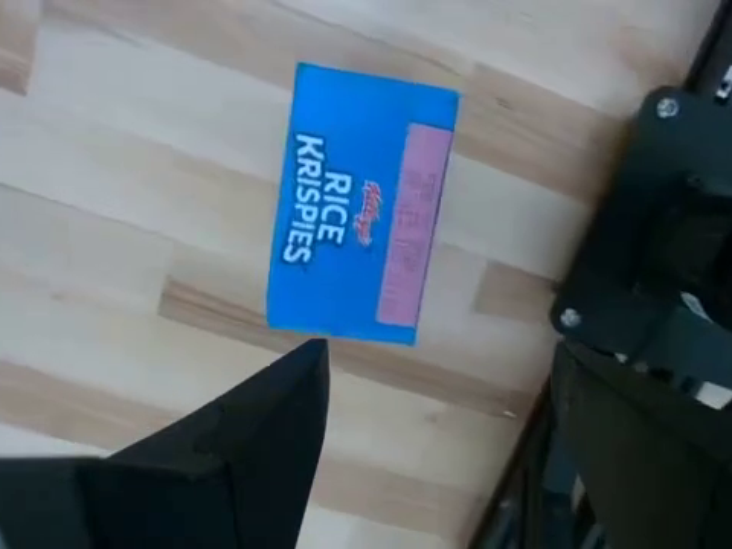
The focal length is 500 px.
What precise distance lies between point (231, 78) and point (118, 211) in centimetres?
8.6

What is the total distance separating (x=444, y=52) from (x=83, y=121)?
0.171m

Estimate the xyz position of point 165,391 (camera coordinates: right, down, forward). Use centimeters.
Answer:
(-10.8, 6.3, 27.3)

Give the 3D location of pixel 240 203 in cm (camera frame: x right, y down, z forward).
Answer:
(-6.1, -3.5, 24.5)

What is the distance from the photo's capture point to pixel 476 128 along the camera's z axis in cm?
23.3

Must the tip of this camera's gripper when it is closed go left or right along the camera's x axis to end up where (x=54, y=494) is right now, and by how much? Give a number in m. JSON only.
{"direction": "left", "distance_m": 0.039}

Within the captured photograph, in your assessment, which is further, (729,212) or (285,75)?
(285,75)

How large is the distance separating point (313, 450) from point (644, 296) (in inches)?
7.79

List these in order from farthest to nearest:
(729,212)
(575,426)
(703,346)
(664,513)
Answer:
(703,346) → (729,212) → (575,426) → (664,513)

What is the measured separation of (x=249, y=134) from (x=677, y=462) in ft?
0.720

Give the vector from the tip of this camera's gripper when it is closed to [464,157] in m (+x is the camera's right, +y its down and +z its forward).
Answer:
(0.030, -0.076, 0.129)

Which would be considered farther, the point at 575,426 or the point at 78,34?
the point at 78,34

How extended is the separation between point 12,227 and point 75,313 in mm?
50

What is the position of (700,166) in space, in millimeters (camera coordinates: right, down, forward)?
(150, -48, 210)

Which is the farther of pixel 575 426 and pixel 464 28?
pixel 464 28

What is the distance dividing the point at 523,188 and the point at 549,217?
0.020 metres

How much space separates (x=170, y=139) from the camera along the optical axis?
0.782ft

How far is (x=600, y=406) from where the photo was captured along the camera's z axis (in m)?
0.082

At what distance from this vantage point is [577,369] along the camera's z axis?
90mm

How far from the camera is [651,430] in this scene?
2.66 inches

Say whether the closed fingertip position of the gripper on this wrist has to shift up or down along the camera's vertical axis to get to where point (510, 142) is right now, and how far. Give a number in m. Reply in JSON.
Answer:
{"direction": "up", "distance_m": 0.083}

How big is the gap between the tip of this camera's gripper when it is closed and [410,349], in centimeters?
15.7

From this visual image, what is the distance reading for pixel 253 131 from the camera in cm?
23.7

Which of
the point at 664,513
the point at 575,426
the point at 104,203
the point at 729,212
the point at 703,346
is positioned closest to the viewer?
the point at 664,513

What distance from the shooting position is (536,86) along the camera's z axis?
0.747ft

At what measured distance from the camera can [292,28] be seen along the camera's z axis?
22.4 centimetres

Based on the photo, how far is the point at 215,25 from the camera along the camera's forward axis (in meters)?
0.225
